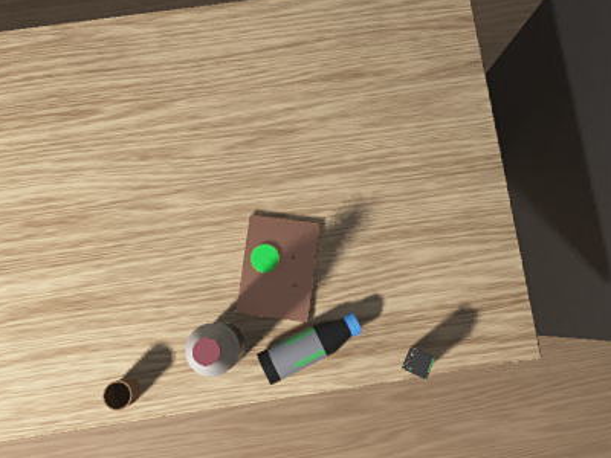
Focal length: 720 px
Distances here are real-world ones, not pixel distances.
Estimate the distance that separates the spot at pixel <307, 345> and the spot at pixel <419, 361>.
About 0.141 meters

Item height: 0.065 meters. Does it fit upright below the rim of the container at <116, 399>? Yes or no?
No

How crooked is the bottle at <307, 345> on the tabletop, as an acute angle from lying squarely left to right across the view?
About 26 deg

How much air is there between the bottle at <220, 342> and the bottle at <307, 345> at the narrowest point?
About 0.017 meters

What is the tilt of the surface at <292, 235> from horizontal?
About 0 deg

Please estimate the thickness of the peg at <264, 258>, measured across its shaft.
About 0.037 meters

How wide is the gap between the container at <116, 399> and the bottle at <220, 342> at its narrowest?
About 0.088 meters

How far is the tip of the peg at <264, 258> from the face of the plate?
About 0.007 meters

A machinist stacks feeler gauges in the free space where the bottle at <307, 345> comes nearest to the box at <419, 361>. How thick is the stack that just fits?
About 0.068 meters

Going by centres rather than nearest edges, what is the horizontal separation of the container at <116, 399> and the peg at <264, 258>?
About 0.248 meters

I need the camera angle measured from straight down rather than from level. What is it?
About 7 deg

